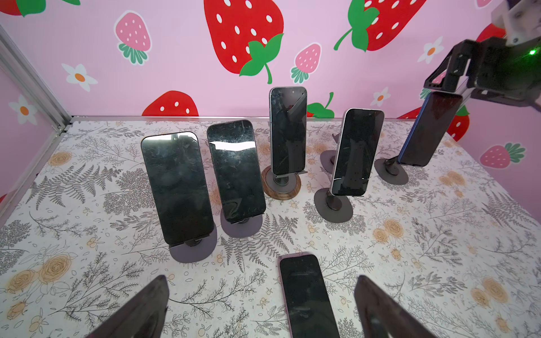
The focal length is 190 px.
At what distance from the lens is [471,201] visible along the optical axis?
46.3cm

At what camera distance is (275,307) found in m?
0.296

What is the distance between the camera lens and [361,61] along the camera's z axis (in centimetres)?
51.7

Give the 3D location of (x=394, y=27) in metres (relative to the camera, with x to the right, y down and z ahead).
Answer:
(0.324, -0.345, 0.467)

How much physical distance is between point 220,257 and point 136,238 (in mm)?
153

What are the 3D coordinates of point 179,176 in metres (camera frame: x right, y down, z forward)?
(-0.117, -0.002, 0.266)

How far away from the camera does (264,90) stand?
54.2 cm

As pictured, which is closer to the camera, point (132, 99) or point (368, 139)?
point (368, 139)

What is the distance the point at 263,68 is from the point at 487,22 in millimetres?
579

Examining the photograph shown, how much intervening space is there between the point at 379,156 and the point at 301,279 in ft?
1.297

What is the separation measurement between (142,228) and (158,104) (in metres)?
0.341

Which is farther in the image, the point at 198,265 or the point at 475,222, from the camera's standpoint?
the point at 475,222

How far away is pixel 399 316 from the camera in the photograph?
0.218 ft

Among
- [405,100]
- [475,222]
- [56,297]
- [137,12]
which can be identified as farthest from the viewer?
[405,100]

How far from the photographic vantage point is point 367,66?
0.528 meters

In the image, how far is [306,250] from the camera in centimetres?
35.1

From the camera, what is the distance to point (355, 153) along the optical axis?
0.334 metres

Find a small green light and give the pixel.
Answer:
(532,51)
